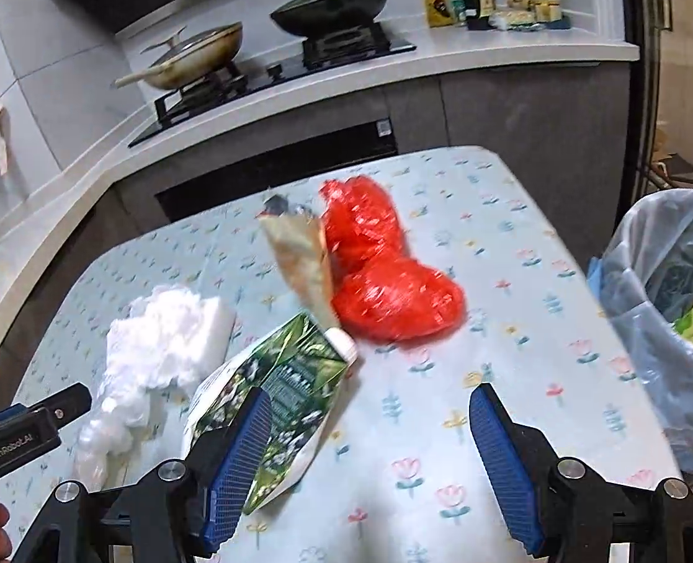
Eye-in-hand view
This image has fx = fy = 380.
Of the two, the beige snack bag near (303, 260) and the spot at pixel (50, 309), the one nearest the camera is the beige snack bag near (303, 260).
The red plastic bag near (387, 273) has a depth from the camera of 10.0 inches.
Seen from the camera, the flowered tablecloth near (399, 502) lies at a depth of 7.2 inches.
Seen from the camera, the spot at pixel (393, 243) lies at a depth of 11.2 inches.
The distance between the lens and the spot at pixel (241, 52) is 44.2 inches.
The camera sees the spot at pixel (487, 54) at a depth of 25.8 inches.
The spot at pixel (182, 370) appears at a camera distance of 10.3 inches.
